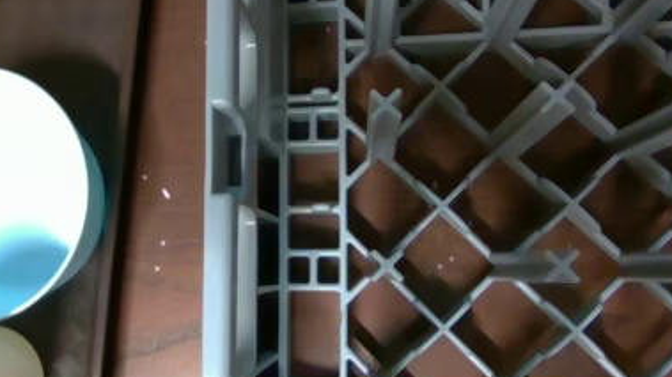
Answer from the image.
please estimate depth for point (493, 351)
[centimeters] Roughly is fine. about 27cm
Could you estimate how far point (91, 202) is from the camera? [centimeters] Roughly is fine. about 25cm
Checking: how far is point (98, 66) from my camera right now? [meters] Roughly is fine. about 0.30m
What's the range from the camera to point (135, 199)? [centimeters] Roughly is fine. about 29cm
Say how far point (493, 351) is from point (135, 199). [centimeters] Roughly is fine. about 19cm
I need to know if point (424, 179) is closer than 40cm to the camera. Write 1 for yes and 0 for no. 1
